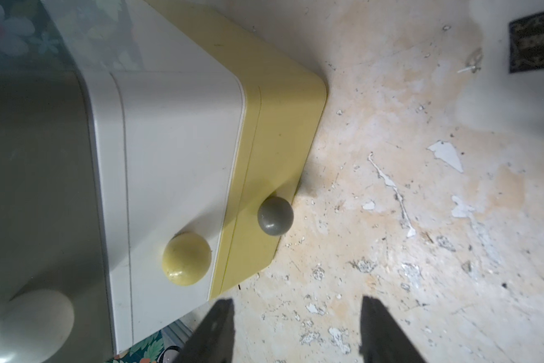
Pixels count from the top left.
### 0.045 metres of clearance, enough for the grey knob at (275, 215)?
yes

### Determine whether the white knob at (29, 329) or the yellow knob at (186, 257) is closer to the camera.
The white knob is closest.

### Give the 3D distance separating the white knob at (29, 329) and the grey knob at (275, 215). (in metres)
Around 0.139 metres, point to point.

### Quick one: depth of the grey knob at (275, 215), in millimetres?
That's 211 millimetres.

